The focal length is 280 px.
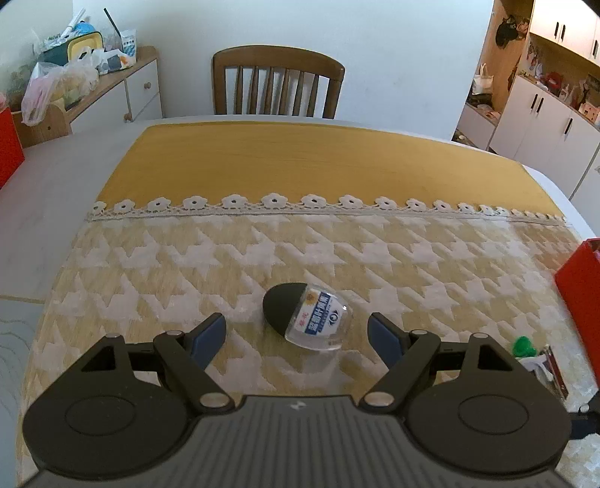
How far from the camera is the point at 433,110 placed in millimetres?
1021

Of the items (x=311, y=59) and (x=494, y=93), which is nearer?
(x=311, y=59)

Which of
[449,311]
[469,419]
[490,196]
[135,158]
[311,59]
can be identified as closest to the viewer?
[469,419]

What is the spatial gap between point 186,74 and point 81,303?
95.4cm

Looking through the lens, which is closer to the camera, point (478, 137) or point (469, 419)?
point (469, 419)

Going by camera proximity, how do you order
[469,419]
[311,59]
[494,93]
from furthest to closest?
[494,93]
[311,59]
[469,419]

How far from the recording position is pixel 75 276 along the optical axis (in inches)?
6.54

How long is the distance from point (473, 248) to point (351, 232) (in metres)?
0.126

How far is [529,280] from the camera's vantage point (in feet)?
0.701

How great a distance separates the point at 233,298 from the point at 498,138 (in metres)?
2.739

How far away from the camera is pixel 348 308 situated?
6.48 inches

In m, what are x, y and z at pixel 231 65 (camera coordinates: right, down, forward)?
(-0.221, -0.619, 0.776)

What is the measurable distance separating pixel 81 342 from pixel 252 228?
154 millimetres

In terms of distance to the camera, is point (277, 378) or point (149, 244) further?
point (149, 244)

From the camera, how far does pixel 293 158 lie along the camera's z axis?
29.2 cm

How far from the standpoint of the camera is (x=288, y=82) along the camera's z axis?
2.719 ft

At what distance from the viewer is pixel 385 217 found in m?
0.243

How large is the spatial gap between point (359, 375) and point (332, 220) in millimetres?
129

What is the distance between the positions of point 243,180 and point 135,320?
16.1 centimetres

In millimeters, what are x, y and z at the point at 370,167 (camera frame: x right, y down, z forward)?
(82, -92, 297)

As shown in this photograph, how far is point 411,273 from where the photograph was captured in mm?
204

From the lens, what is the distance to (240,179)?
25.8cm

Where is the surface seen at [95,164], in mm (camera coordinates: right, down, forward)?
(-247, -104, 265)
